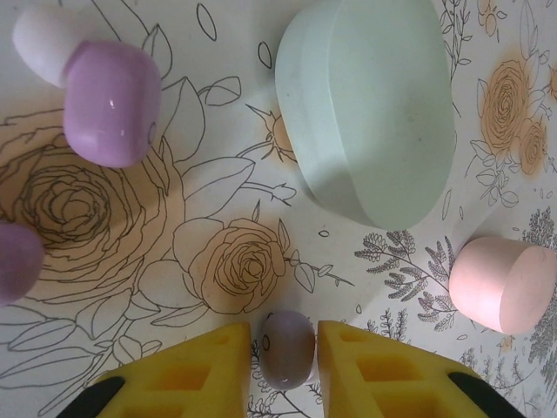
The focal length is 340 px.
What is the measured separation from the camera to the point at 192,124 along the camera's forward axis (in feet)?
0.25

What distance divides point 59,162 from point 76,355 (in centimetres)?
4.1

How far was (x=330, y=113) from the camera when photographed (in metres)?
0.07

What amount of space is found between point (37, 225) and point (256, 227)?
4.8 centimetres

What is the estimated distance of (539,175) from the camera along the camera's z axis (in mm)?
189

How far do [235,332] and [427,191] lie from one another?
0.198ft

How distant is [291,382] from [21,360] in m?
0.06

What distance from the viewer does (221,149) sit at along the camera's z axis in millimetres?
81

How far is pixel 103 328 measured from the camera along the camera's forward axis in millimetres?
74

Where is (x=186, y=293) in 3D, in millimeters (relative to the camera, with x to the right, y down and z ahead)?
(-23, 21, 83)

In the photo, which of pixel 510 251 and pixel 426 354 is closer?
pixel 426 354

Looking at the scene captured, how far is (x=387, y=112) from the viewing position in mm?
72

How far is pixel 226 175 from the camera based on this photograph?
8.3cm

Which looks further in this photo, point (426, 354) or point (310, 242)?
point (310, 242)

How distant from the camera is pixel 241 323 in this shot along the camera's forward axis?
0.09 m

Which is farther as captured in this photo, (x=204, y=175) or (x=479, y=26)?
(x=479, y=26)

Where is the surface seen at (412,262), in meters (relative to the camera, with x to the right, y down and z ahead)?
(0.053, 0.021, 0.135)
